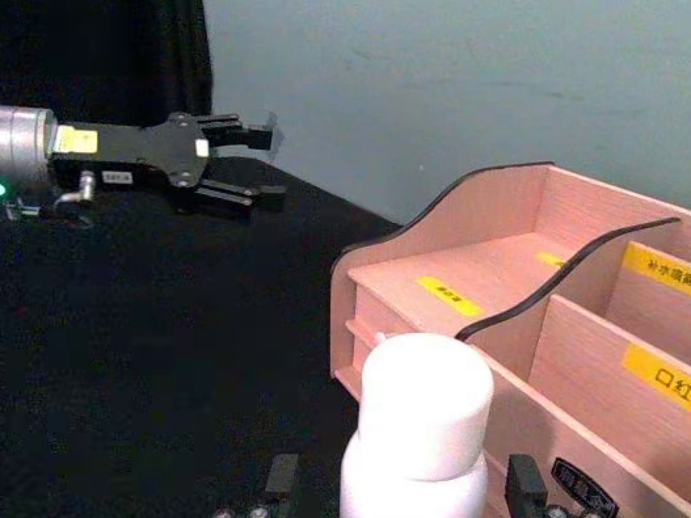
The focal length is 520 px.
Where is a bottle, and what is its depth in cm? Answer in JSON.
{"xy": [413, 489], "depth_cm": 13.6}
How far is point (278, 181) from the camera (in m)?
0.774
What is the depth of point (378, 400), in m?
0.132
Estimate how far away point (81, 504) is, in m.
0.263
